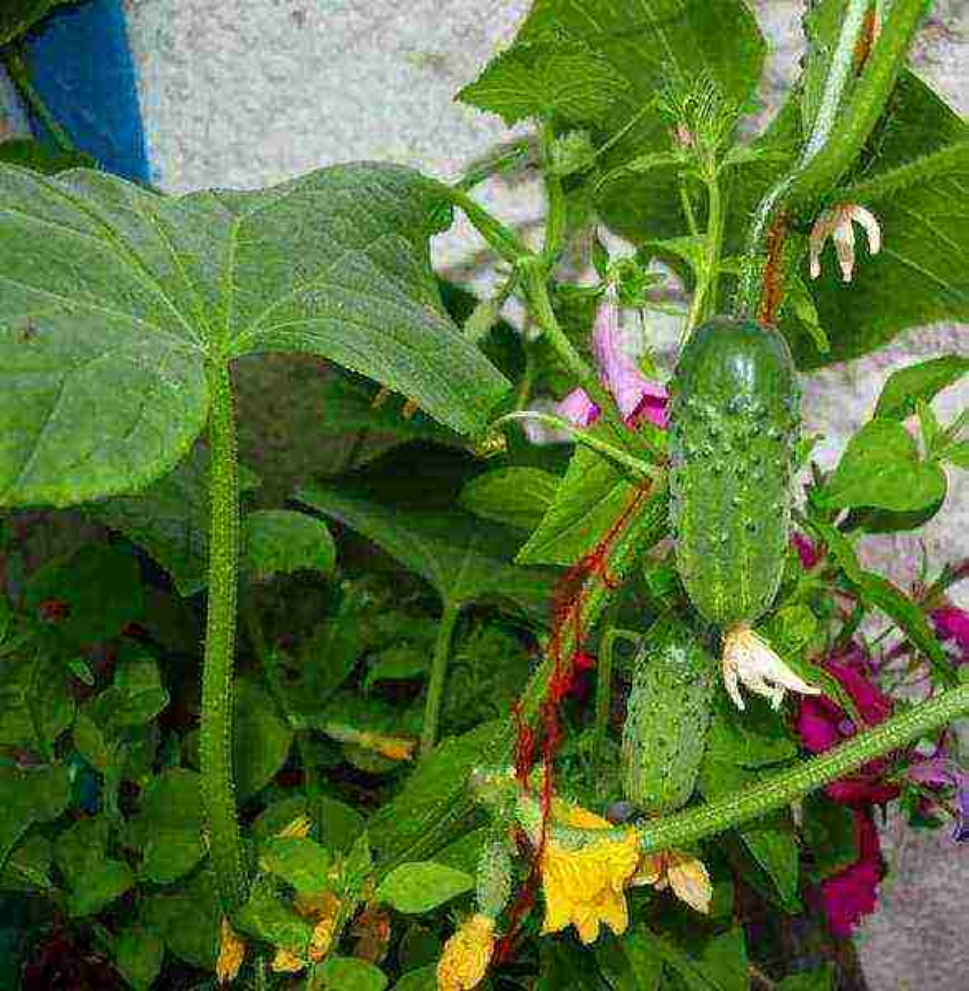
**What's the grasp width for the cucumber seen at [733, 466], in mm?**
I'd put it at 33 millimetres.

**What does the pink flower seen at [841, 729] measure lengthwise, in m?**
About 0.057 metres.

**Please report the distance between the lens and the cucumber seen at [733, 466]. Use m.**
0.531 metres.

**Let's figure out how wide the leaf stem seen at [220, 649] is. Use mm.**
Looks like 9 millimetres.

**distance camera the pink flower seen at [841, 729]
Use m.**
Depth: 0.721 metres.

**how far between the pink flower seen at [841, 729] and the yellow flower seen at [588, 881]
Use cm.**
Looks like 18.4 centimetres.

